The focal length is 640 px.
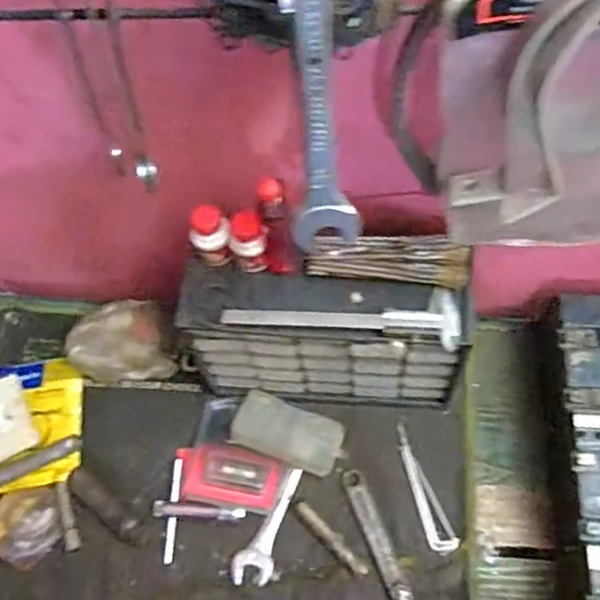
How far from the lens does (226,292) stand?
2.171ft

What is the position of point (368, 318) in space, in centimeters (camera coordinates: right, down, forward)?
(6.7, 1.8, 63.3)

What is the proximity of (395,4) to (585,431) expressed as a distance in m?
0.49

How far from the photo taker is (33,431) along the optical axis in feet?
2.65

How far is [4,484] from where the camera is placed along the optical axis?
2.581 feet

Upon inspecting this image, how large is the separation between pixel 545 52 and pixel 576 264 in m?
0.47

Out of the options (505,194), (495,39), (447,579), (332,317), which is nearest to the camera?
(495,39)

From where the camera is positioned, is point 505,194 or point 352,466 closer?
point 505,194

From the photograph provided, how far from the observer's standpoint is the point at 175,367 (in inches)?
32.95

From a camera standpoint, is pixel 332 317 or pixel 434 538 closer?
pixel 332 317

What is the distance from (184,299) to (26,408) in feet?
1.02

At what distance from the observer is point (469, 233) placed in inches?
21.82

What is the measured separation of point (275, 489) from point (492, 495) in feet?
0.84

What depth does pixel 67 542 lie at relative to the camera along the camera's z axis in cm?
73.9

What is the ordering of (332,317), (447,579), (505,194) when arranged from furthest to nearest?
(447,579) > (332,317) > (505,194)

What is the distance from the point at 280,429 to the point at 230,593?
0.621 ft

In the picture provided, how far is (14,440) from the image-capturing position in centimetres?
80.5

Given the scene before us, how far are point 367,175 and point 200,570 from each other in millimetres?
495

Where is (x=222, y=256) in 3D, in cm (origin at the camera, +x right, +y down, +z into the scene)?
(-8.0, -4.5, 66.2)

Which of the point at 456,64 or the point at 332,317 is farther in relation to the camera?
the point at 332,317

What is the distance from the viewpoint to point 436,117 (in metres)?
0.46

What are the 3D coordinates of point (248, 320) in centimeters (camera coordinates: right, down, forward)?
(-5.1, 2.1, 64.7)

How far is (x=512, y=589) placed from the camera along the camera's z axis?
2.307ft
